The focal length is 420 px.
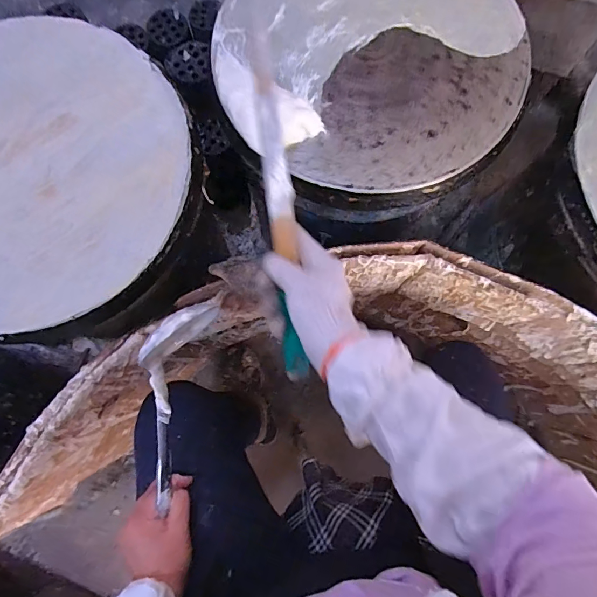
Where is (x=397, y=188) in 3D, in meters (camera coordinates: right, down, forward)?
(0.114, -0.126, 0.480)

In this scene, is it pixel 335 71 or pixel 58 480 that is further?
pixel 58 480

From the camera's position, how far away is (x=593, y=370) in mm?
627

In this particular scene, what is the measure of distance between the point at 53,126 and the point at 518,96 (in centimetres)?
56.3

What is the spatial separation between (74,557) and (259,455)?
1.748 feet

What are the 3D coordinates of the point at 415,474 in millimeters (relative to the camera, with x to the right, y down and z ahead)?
(93, 140, 331)

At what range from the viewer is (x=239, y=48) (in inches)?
20.77

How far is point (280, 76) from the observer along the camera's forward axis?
1.653ft

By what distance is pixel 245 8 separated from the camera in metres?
0.54

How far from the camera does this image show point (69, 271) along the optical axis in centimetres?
45.7

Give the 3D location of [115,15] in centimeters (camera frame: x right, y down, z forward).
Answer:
(-64.5, -99.3, 146.4)

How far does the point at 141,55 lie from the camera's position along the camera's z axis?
0.53 meters

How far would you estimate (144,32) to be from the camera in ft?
3.60

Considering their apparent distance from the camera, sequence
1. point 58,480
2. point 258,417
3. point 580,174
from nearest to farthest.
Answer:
point 580,174
point 58,480
point 258,417

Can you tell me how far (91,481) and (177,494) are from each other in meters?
0.74

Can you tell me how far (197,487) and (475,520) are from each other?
0.34 meters

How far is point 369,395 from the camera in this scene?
0.36m

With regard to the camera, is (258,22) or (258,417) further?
(258,417)

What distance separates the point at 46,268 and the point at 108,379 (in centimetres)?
17.8

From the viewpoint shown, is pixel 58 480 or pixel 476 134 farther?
pixel 58 480

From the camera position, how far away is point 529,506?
0.28m

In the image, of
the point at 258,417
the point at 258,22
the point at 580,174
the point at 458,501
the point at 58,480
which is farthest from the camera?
the point at 258,417

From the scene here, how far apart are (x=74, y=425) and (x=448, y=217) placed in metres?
1.08
